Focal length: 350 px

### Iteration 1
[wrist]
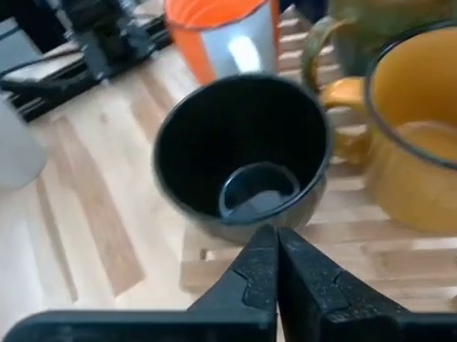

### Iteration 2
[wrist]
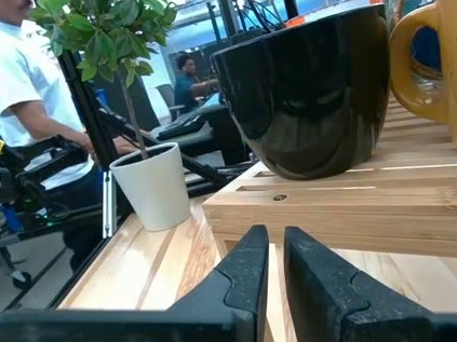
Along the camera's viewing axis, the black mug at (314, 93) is 19.2 centimeters out.
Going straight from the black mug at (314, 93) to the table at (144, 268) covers 43.8 centimeters.
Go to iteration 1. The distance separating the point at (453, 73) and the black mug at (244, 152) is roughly 15.6 centimeters.
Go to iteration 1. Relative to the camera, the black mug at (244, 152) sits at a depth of 28.2 centimeters.
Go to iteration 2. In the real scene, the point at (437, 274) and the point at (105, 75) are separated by 57.4 centimeters, point to point.
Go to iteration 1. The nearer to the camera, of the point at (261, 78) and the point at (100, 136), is the point at (261, 78).
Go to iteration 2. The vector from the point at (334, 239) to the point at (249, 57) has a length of 11.1 centimeters.
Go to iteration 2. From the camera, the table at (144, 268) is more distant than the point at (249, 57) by 34.9 centimeters.
